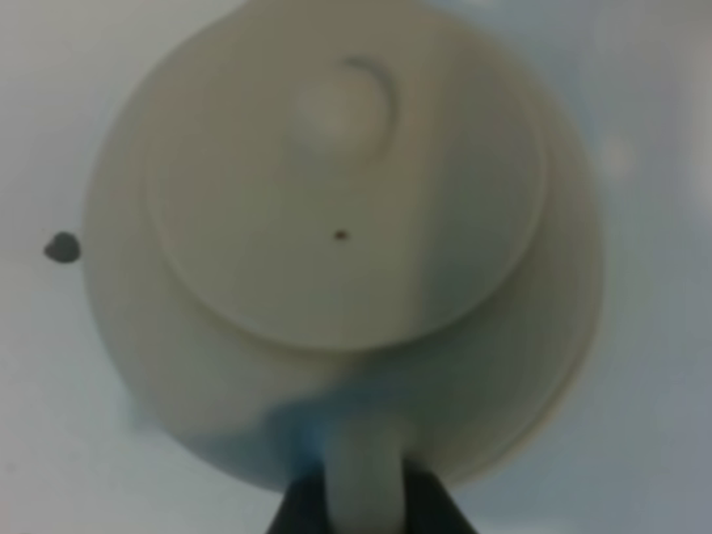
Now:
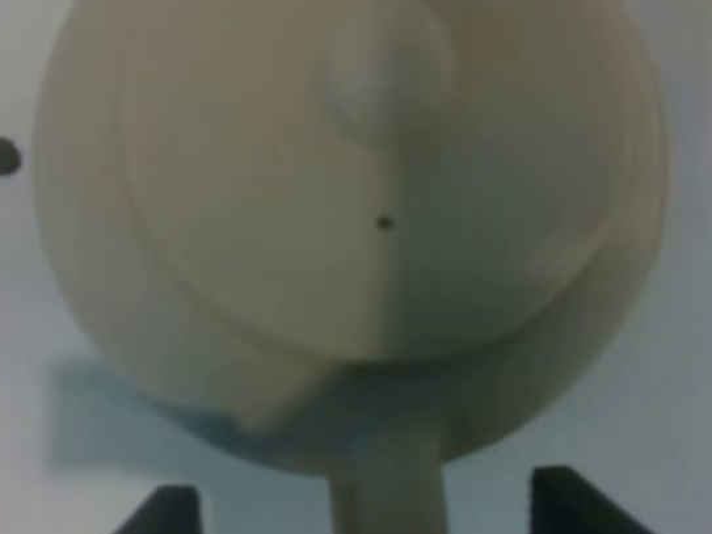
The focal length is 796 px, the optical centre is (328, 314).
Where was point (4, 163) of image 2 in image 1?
[67, 253]
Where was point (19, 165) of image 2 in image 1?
[78, 254]
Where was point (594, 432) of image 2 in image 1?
[558, 476]
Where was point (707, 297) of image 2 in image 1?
[650, 361]
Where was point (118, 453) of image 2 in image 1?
[155, 493]
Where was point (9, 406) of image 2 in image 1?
[65, 453]
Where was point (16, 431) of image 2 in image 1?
[70, 474]
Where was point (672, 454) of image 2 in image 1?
[624, 496]
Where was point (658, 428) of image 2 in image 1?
[612, 473]
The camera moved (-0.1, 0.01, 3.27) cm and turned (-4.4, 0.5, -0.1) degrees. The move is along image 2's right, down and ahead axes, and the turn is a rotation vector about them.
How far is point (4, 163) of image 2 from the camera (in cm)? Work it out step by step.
Match in image 1: (67, 253)
Lens distortion: small
Corrected for the turn = (67, 253) rotated by (4.4, -0.5, 0.1) degrees = (57, 190)
Disparity in x = 57 − 4 = 53 px
Pixels from centre = 57 − 328 = -271 px
Depth = (focal length × move right − pixels from centre × move ahead) / disparity = (796 × (-0.1) − (-271) × 3.27) / 53 = (-79.6 − (-886.17)) / 53 = 806.57 / 53 = 15.2 cm
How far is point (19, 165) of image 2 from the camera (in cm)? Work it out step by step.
Match in image 1: (78, 254)
Lens distortion: small
Corrected for the turn = (78, 254) rotated by (4.4, -0.5, 0.1) degrees = (68, 191)
Disparity in x = 68 − 19 = 49 px
Pixels from centre = 68 − 328 = -260 px
Depth = (focal length × move right − pixels from centre × move ahead) / disparity = (796 × (-0.1) − (-260) × 3.27) / 49 = (-79.6 − (-850.2)) / 49 = 770.6 / 49 = 15.7 cm
